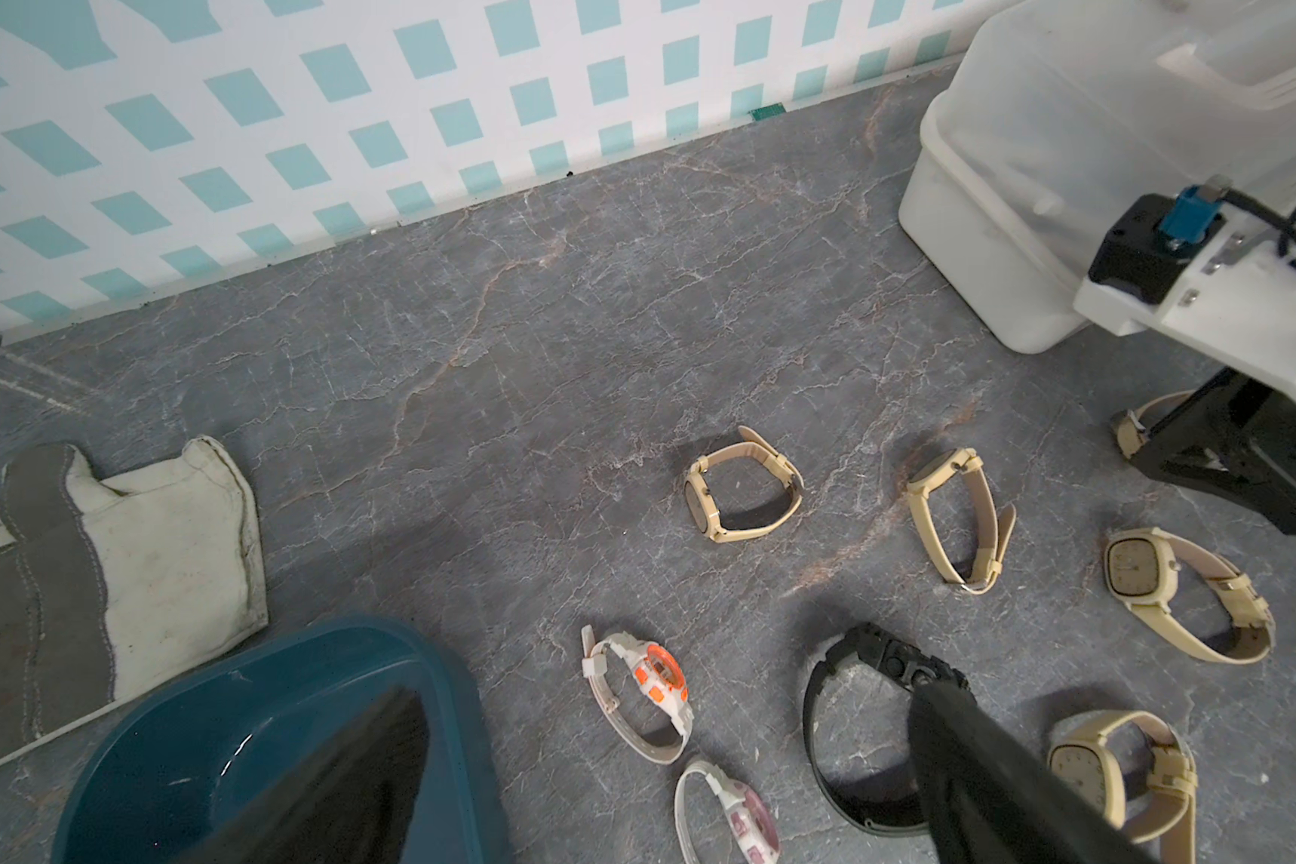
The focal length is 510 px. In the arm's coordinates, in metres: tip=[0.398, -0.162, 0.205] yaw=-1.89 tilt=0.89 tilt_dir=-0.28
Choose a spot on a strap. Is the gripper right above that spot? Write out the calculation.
Strap: at (623, 644)
Spot straight below the gripper: (676, 692)
Error right in the picture ≈ -0.027 m
Error up in the picture ≈ 0.021 m
Picture right, in the arm's axes = (cos(yaw), sin(yaw)) = (cos(-1.89), sin(-1.89)) = (-0.314, -0.949)
Picture up, in the arm's axes = (-sin(yaw), cos(yaw)) = (0.949, -0.314)
Move = error right × picture right + error up × picture up = -0.027 × (-0.314, -0.949) + 0.021 × (0.949, -0.314) = (0.028, 0.019) m
New position = tip + move = (0.398, -0.162) + (0.028, 0.019) = (0.426, -0.143) m
Distance to move = √(0.028² + 0.019²) = 0.034 m
Lined up (within 0.02 m)? 0.034 ≥ 0.02, so no
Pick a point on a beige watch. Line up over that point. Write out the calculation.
Beige watch: at (1081, 757)
Spot straight below the gripper: (676, 692)
Error right in the picture ≈ 0.188 m
Error up in the picture ≈ -0.027 m
Picture right, in the arm's axes = (cos(yaw), sin(yaw)) = (cos(-1.89), sin(-1.89)) = (-0.314, -0.949)
Picture up, in the arm's axes = (-sin(yaw), cos(yaw)) = (0.949, -0.314)
Move = error right × picture right + error up × picture up = 0.188 × (-0.314, -0.949) + (-0.027) × (0.949, -0.314) = (-0.085, -0.170) m
New position = tip + move = (0.398, -0.162) + (-0.085, -0.170) = (0.313, -0.332) m
Distance to move = √((-0.085)² + (-0.170)²) = 0.190 m
Already lined up (within 0.02 m)? 0.190 ≥ 0.02, so no
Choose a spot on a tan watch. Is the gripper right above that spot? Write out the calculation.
Tan watch: at (960, 462)
Spot straight below the gripper: (676, 692)
Error right in the picture ≈ 0.156 m
Error up in the picture ≈ 0.104 m
Picture right, in the arm's axes = (cos(yaw), sin(yaw)) = (cos(-1.89), sin(-1.89)) = (-0.314, -0.949)
Picture up, in the arm's axes = (-sin(yaw), cos(yaw)) = (0.949, -0.314)
Move = error right × picture right + error up × picture up = 0.156 × (-0.314, -0.949) + 0.104 × (0.949, -0.314) = (0.050, -0.181) m
New position = tip + move = (0.398, -0.162) + (0.050, -0.181) = (0.448, -0.343) m
Distance to move = √(0.050² + (-0.181)²) = 0.188 m
Lined up (within 0.02 m)? 0.188 ≥ 0.02, so no
